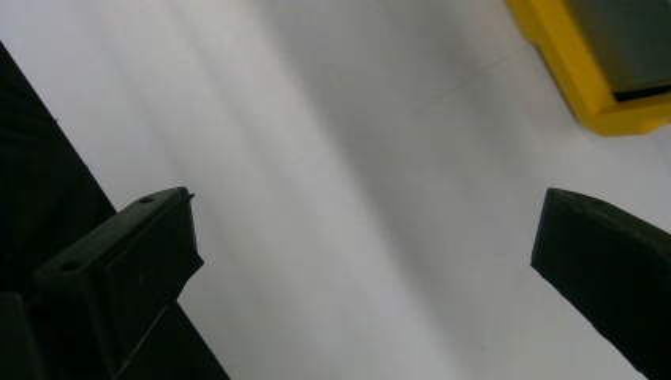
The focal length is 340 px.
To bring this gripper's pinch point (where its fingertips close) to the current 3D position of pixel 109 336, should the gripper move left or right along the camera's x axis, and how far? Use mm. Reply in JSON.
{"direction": "left", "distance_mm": 49}

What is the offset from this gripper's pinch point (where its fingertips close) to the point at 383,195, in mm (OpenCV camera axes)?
(26, -5, 128)

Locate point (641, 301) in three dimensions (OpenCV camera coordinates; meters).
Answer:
(0.058, 0.021, 0.065)

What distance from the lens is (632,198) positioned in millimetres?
238

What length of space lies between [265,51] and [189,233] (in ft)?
0.582

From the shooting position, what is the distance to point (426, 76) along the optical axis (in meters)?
0.231

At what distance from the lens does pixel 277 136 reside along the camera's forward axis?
0.236 metres

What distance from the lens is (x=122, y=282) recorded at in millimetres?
62

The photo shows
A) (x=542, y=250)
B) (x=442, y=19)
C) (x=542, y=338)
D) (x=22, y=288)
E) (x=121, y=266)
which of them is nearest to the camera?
(x=121, y=266)

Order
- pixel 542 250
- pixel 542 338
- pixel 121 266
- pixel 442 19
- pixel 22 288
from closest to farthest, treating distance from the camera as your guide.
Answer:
pixel 121 266 → pixel 542 250 → pixel 442 19 → pixel 542 338 → pixel 22 288

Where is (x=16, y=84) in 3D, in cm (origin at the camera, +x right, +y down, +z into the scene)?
(-26.0, -8.7, 28.0)

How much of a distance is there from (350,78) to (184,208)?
6.88 inches

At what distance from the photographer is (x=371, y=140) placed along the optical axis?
23.6 cm

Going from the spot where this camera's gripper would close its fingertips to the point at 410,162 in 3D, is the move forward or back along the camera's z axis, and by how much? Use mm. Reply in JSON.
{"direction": "forward", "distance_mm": 125}

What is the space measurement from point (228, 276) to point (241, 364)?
0.225 feet

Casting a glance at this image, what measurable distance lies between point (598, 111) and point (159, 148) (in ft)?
0.938

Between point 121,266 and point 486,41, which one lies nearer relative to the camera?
point 121,266

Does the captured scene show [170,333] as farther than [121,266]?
Yes

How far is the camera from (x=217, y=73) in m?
0.231

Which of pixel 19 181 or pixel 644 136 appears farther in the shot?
pixel 19 181

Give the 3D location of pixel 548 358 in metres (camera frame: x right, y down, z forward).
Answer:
(0.159, 0.125, 0.253)

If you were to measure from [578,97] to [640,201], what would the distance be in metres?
0.095

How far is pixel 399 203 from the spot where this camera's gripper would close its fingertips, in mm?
134

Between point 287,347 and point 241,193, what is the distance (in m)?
0.118

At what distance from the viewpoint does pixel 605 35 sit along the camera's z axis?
18.7 centimetres

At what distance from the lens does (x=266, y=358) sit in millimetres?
254

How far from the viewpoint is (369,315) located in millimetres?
250
